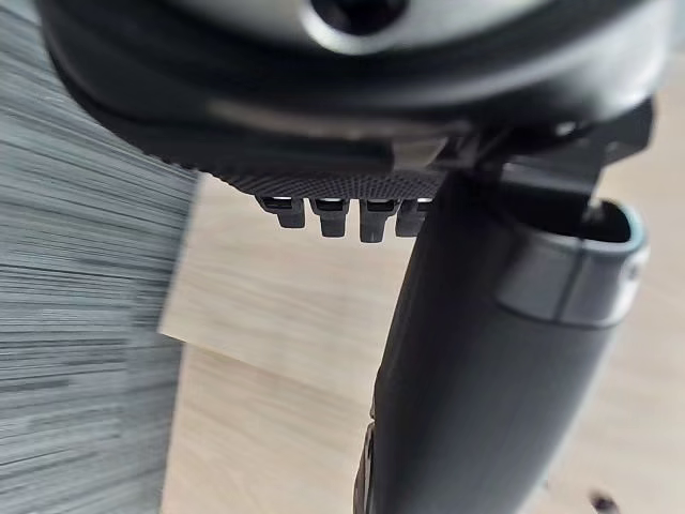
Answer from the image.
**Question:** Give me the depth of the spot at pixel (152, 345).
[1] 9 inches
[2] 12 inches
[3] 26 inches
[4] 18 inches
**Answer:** [3]

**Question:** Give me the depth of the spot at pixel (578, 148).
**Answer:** 2 inches.

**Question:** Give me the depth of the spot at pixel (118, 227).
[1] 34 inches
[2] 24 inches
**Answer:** [2]

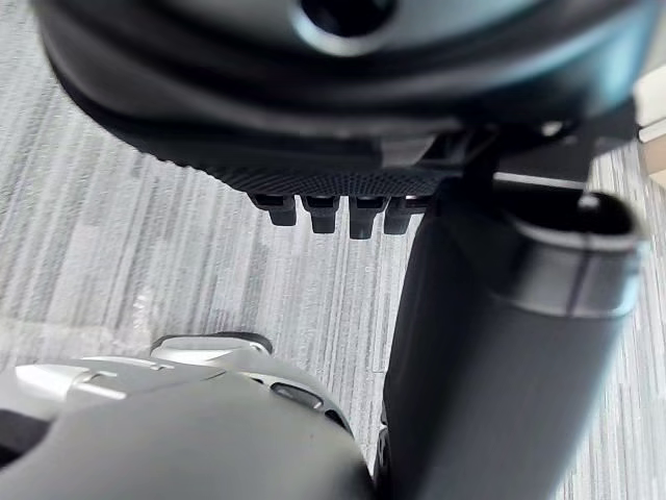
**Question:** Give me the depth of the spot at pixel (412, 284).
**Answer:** 2 inches.

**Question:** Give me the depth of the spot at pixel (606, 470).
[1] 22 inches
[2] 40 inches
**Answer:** [2]

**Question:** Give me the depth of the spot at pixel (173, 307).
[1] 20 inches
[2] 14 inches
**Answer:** [1]

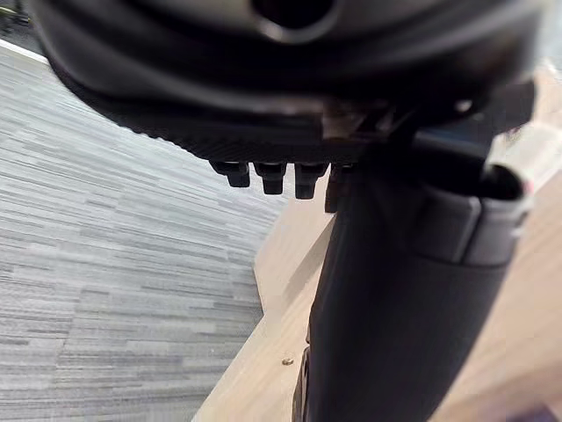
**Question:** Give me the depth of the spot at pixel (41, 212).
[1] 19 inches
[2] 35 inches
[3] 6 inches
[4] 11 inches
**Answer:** [2]

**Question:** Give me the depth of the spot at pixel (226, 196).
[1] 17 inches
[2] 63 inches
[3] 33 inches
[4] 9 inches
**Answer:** [2]

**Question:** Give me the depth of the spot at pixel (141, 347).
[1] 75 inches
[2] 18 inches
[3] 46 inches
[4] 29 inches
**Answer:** [4]

